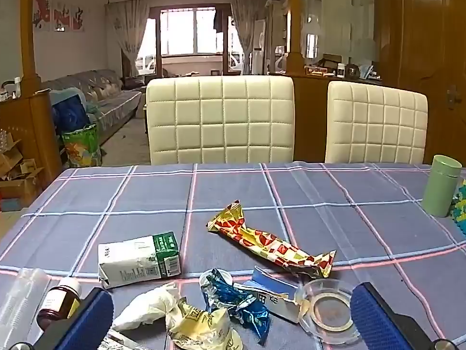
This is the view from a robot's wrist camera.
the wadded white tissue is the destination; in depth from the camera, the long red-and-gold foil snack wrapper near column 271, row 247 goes closer
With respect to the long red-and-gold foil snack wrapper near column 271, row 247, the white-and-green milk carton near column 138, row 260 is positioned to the left in the frame.
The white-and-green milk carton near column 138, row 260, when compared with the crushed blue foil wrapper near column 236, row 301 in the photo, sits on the left.
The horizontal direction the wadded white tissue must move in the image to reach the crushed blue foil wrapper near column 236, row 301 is right.
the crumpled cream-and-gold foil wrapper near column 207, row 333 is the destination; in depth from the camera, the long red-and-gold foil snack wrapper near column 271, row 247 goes closer
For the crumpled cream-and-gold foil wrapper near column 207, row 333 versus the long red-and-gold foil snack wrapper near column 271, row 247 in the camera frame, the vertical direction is down.
